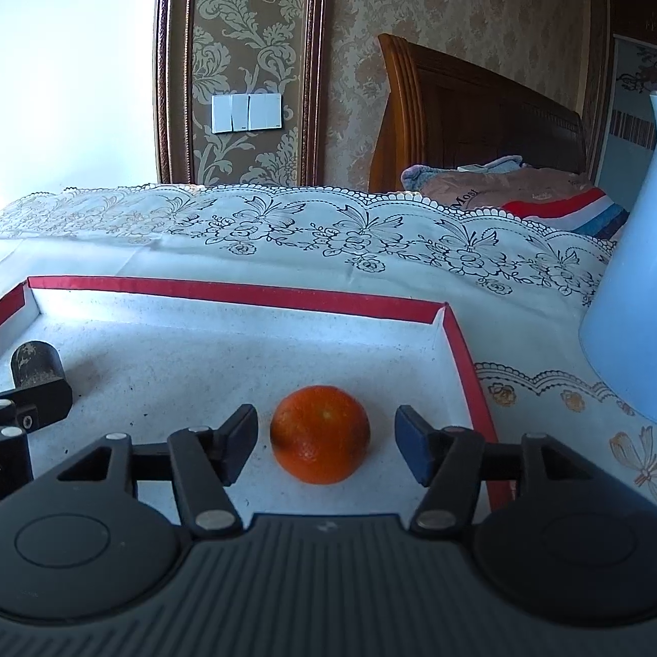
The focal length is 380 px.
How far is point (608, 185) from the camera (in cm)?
246.5
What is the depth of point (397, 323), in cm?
22.9
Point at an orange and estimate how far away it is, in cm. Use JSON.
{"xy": [318, 427], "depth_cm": 14.6}
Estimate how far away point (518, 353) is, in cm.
24.1
